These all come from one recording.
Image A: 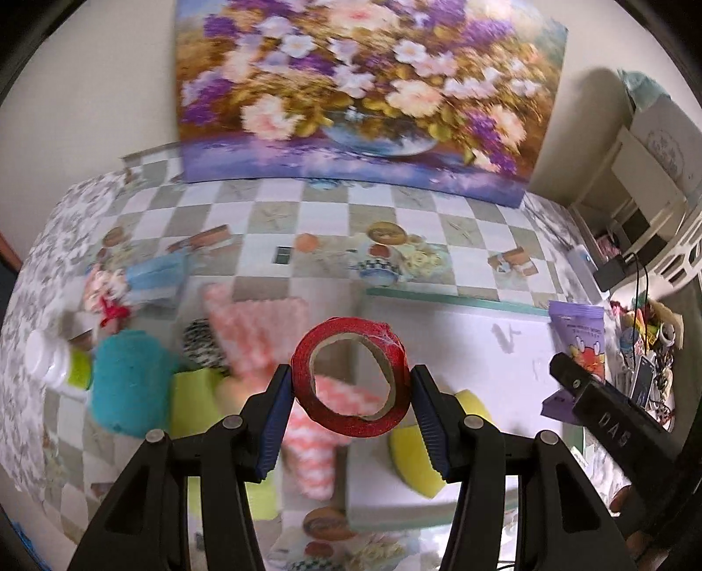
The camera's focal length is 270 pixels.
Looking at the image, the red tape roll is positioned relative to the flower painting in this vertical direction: down.
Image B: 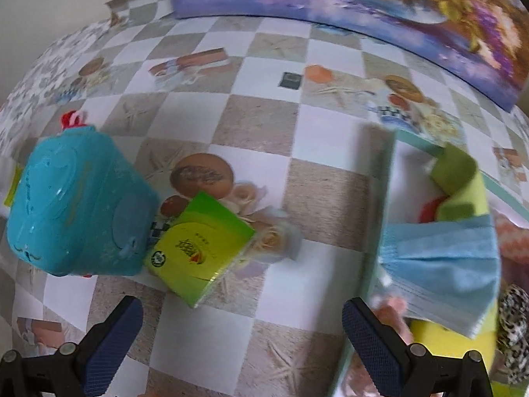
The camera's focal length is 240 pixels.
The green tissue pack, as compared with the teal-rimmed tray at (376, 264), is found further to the left in the image.
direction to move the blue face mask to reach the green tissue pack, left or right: left
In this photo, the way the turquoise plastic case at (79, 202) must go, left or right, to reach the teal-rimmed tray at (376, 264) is right.
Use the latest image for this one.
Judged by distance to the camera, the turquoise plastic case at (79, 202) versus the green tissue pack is closer.
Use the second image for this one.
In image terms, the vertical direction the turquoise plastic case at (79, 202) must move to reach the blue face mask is down.
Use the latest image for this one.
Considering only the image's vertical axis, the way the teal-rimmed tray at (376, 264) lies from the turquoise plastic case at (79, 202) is down.
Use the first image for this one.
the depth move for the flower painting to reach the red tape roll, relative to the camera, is closer
